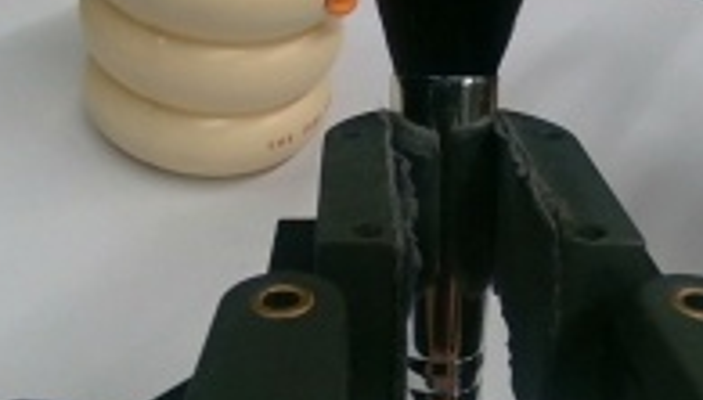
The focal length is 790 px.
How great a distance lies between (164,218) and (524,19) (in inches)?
10.18

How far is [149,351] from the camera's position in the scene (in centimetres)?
26.0

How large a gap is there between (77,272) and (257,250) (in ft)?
0.21

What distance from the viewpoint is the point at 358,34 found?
16.20 inches

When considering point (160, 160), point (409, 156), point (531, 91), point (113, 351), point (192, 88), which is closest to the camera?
point (409, 156)

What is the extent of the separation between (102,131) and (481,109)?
25.0cm

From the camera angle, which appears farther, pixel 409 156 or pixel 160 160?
pixel 160 160

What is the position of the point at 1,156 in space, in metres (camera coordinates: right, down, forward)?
(-0.135, -0.017, 0.305)

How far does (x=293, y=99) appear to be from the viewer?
300 mm

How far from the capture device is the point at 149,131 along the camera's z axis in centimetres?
29.6

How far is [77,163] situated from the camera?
0.31 metres

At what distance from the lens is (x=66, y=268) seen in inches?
10.84

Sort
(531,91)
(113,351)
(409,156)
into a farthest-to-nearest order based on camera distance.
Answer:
(531,91) > (113,351) > (409,156)

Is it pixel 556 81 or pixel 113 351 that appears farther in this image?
pixel 556 81

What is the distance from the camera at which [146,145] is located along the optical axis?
30.1 centimetres

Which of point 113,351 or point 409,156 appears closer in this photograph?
point 409,156

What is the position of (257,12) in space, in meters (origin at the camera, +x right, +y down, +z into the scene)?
(-0.031, -0.063, 0.259)

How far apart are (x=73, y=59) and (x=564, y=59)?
0.843 feet

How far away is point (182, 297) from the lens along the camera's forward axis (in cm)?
27.7

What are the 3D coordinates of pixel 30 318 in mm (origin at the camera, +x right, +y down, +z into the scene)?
(-103, 38, 259)

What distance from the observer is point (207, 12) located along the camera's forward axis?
0.26 m

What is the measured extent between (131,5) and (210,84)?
0.04 m
